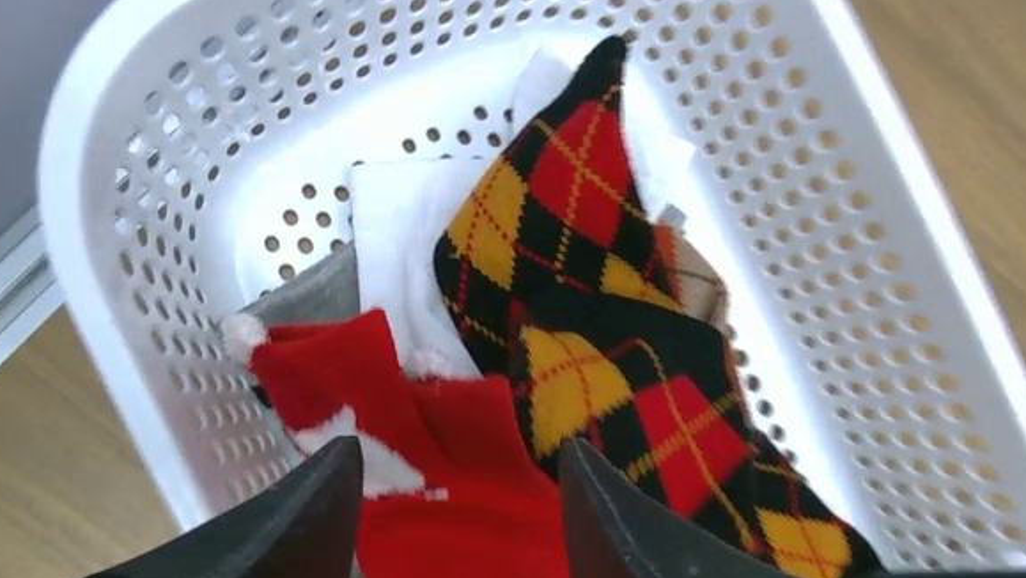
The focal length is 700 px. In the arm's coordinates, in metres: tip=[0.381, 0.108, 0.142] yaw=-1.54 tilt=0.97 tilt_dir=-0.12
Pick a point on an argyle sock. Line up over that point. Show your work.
Argyle sock: at (608, 325)
Going straight down, the gripper lands at: (425, 446)
Error right in the image ≈ 0.060 m
Error up in the image ≈ 0.039 m
Image right, in the arm's axes = (cos(yaw), sin(yaw)) = (cos(-1.54), sin(-1.54)) = (0.031, -1.000)
Image up, in the arm's axes = (-sin(yaw), cos(yaw)) = (1.000, 0.031)
Move = error right × image right + error up × image up = 0.060 × (0.031, -1.000) + 0.039 × (1.000, 0.031) = (0.041, -0.059) m
Target = tip + move = (0.381, 0.108) + (0.041, -0.059) = (0.422, 0.049) m
Distance to move = √(0.041² + (-0.059)²) = 0.072 m
Already lined up (within 0.02 m)? 0.072 ≥ 0.02, so no
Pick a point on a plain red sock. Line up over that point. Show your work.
Plain red sock: at (449, 555)
Going straight down, the gripper lands at: (425, 446)
Error right in the image ≈ 0.011 m
Error up in the image ≈ -0.036 m
Image right, in the arm's axes = (cos(yaw), sin(yaw)) = (cos(-1.54), sin(-1.54)) = (0.031, -1.000)
Image up, in the arm's axes = (-sin(yaw), cos(yaw)) = (1.000, 0.031)
Move = error right × image right + error up × image up = 0.011 × (0.031, -1.000) + (-0.036) × (1.000, 0.031) = (-0.036, -0.012) m
Target = tip + move = (0.381, 0.108) + (-0.036, -0.012) = (0.345, 0.096) m
Distance to move = √((-0.036)² + (-0.012)²) = 0.038 m
Already lined up (within 0.02 m)? 0.038 ≥ 0.02, so no
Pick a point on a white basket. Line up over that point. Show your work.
White basket: at (112, 130)
Going straight down, the gripper lands at: (425, 446)
Error right in the image ≈ -0.083 m
Error up in the image ≈ 0.083 m
Image right, in the arm's axes = (cos(yaw), sin(yaw)) = (cos(-1.54), sin(-1.54)) = (0.031, -1.000)
Image up, in the arm's axes = (-sin(yaw), cos(yaw)) = (1.000, 0.031)
Move = error right × image right + error up × image up = -0.083 × (0.031, -1.000) + 0.083 × (1.000, 0.031) = (0.080, 0.086) m
Target = tip + move = (0.381, 0.108) + (0.080, 0.086) = (0.461, 0.194) m
Distance to move = √(0.080² + 0.086²) = 0.117 m
Already lined up (within 0.02 m)? 0.117 ≥ 0.02, so no
